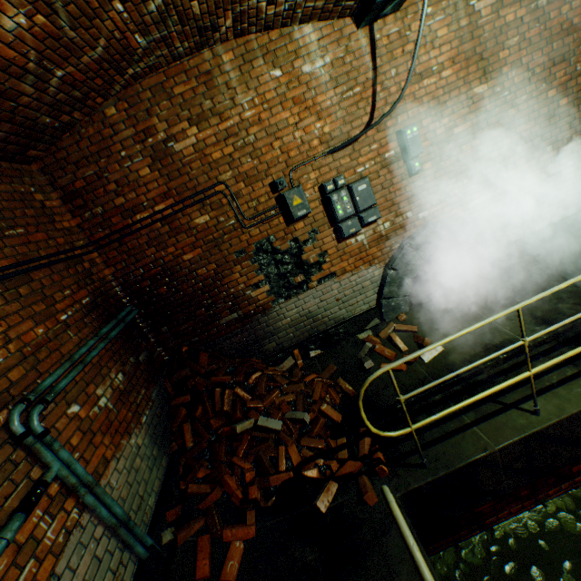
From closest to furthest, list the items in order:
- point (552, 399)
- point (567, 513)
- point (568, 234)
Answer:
point (552, 399) → point (567, 513) → point (568, 234)

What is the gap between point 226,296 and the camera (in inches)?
172

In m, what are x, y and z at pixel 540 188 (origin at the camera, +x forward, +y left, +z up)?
(4.57, -3.93, 1.61)

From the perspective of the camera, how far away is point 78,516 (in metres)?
2.25

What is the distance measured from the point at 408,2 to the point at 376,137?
154cm

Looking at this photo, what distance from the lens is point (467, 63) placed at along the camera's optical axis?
3896 millimetres

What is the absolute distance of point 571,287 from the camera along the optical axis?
4082 mm

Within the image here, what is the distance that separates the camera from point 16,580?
1742mm

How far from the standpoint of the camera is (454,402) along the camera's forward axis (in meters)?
3.44

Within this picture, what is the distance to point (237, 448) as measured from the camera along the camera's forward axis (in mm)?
3752

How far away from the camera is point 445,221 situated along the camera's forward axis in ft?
14.1

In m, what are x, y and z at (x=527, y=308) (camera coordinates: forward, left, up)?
(4.07, -3.33, -0.25)

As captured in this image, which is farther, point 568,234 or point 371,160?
point 568,234

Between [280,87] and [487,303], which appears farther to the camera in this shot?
[487,303]

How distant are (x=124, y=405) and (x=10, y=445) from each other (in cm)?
125

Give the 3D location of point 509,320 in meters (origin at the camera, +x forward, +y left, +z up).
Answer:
(4.02, -3.03, -0.42)

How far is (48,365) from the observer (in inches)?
102

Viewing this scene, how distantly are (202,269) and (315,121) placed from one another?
99.8 inches

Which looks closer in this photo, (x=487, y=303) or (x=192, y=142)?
(x=192, y=142)

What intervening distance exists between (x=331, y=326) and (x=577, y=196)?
4.50 m

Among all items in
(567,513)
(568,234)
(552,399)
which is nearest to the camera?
(552,399)

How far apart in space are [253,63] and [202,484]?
5.07 m

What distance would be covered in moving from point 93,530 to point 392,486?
265 centimetres
